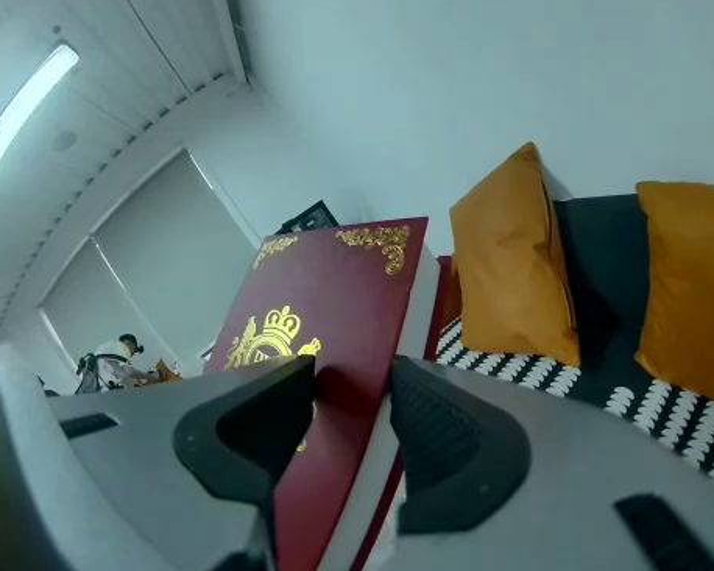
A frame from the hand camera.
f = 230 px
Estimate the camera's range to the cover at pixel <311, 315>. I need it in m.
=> 0.13 m
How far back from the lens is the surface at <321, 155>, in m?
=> 1.88 m
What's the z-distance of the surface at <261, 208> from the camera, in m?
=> 2.25 m
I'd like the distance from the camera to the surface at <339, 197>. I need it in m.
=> 2.34 m
